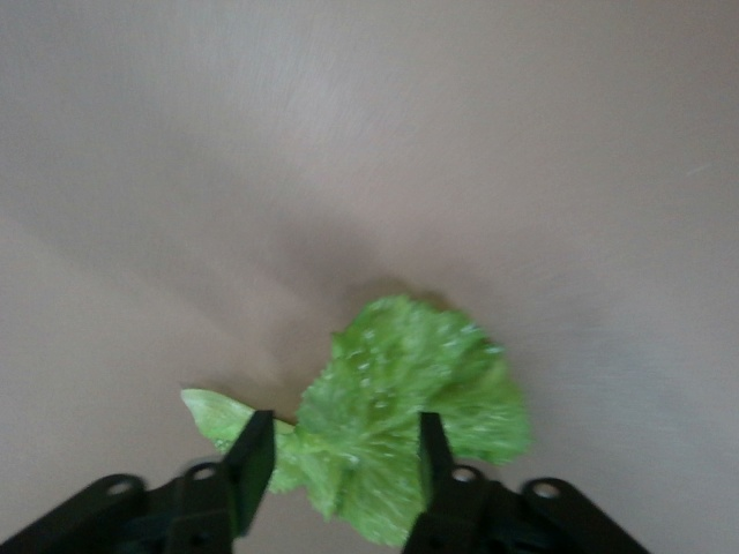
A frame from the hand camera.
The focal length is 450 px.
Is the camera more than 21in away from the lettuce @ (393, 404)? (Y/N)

N

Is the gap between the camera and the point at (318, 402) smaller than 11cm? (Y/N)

N

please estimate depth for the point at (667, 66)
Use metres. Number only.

0.189

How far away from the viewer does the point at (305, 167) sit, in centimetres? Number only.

20.5

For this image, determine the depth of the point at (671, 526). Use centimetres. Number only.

23.2

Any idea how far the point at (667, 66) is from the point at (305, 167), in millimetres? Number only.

162

